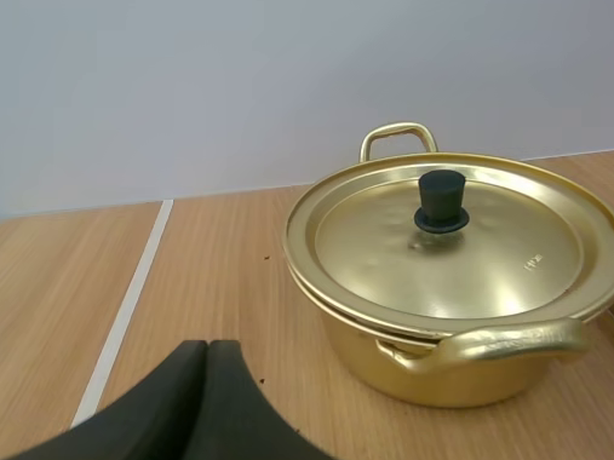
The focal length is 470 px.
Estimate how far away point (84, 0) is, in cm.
37.8
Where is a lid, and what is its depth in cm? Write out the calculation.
Pixel: (436, 243)
Edges: (305, 193), (608, 302)
Span in the image = √((608 − 305)² + (302 − 193)²) = 322 px
True span ≈ 16.7 cm
Distance = focal length × true span / span in the image = 470 × 16.7 / 322 = 24.4 cm
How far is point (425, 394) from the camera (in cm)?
23.5
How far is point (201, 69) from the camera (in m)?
0.408
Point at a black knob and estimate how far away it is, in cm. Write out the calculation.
Pixel: (441, 213)
Edges: (442, 170), (442, 233)
Span in the image = 233 − 170 = 63 px
True span ≈ 3.3 cm
Distance = focal length × true span / span in the image = 470 × 3.3 / 63 = 24.6 cm
